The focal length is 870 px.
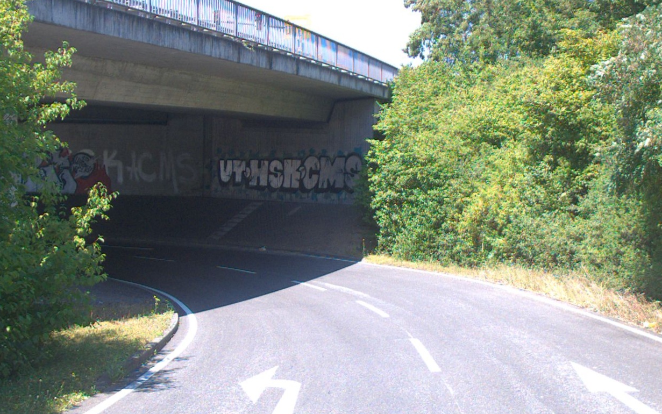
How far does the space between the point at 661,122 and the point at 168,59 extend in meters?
12.4

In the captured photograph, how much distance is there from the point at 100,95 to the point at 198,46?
3050mm

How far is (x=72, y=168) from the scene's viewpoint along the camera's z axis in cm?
4763

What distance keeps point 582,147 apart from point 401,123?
9.99 metres

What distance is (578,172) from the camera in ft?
78.2

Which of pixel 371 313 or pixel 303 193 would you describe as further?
pixel 303 193

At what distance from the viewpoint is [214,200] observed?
43.2 metres

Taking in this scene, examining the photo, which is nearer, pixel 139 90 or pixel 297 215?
pixel 139 90

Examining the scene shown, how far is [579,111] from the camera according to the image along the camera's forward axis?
2352 cm

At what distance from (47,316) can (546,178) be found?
55.5 feet

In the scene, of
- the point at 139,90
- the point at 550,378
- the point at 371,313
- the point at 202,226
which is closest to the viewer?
the point at 550,378

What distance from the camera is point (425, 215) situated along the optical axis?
28.7m

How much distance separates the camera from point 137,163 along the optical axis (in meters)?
46.6

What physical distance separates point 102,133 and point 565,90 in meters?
29.7

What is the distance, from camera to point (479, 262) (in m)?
26.0

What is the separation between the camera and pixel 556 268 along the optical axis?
21165mm

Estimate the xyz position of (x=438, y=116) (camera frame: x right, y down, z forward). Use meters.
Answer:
(3.85, -3.07, 31.24)

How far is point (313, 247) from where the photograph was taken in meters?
34.1

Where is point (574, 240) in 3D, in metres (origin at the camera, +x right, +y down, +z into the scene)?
(5.89, 0.78, 20.89)

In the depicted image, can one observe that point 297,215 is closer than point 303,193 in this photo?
Yes

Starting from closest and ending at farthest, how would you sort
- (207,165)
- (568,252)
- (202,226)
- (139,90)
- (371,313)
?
(371,313), (568,252), (139,90), (202,226), (207,165)

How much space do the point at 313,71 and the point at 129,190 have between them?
20991 mm

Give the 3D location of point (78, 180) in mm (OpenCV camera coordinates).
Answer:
(-13748, -1353, 47621)
